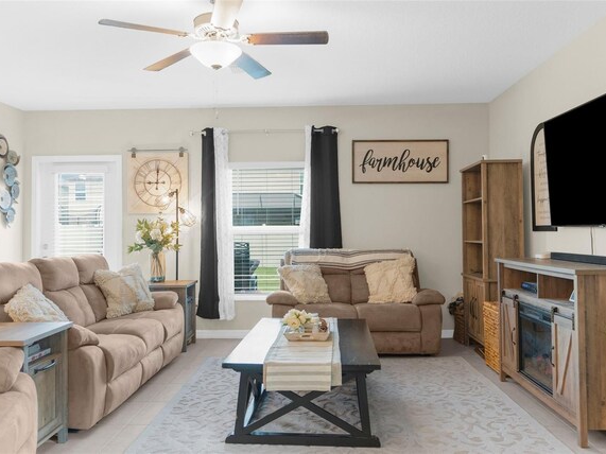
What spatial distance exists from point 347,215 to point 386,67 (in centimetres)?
185

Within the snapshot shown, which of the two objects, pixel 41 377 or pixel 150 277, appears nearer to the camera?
pixel 41 377

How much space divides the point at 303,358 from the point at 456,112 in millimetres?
3857

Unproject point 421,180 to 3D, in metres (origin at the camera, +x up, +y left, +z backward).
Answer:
(0.53, -1.37, -5.50)

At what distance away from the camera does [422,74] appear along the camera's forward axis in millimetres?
4482

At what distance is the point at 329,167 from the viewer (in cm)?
548

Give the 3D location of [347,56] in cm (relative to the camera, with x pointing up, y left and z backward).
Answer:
(144, -38, -401)

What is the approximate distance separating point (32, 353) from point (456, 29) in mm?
3441

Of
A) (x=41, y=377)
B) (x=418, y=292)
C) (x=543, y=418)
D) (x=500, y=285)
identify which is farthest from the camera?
(x=418, y=292)

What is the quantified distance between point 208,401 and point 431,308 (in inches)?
89.9

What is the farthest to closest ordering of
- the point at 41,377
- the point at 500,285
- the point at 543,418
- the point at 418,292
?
the point at 418,292 → the point at 500,285 → the point at 543,418 → the point at 41,377

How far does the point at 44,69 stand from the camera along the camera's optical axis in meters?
4.27

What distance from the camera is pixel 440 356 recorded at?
4589 millimetres

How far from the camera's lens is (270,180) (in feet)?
18.5

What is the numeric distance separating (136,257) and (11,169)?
169 cm

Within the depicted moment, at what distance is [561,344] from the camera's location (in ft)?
9.54

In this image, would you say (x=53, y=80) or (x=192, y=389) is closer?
(x=192, y=389)

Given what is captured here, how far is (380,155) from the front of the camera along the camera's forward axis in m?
5.52

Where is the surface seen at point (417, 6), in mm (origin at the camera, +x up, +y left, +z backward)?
(1455, -757, -3141)

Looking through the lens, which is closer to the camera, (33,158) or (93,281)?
(93,281)

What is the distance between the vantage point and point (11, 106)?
5.46m

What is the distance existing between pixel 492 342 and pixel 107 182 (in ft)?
15.0

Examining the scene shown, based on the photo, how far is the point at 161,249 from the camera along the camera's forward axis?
201 inches
